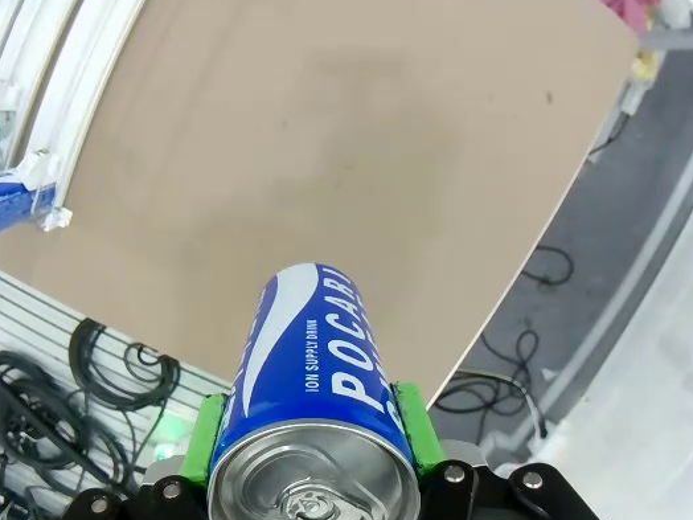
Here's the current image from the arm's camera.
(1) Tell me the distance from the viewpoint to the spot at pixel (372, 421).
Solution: 10.2 centimeters
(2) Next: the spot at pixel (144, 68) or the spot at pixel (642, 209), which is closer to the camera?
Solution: the spot at pixel (144, 68)
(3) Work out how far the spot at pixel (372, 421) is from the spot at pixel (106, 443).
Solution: 79.5 centimeters
